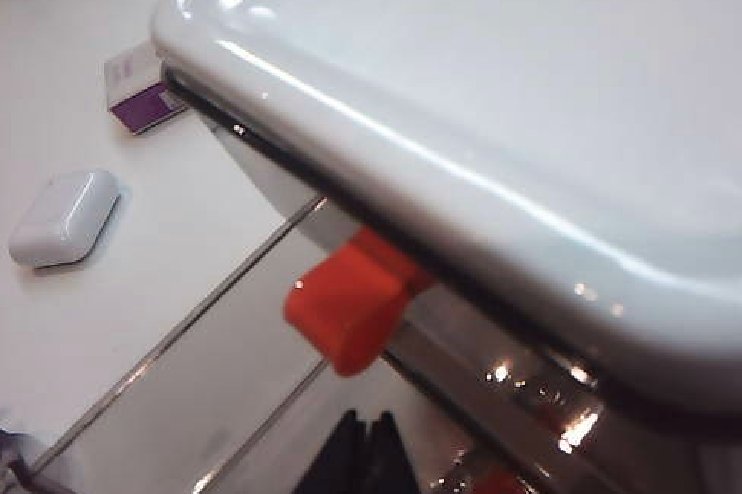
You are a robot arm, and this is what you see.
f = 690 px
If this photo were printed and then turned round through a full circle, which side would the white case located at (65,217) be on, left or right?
left

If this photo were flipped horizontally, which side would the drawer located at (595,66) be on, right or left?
left

